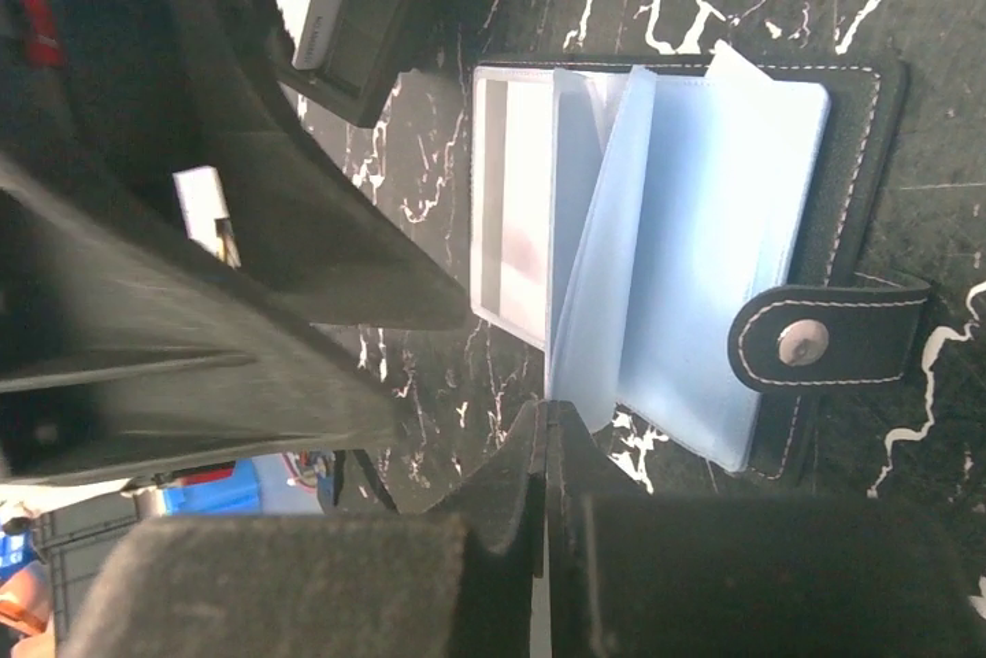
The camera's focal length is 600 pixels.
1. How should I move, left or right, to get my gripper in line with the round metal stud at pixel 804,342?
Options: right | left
right
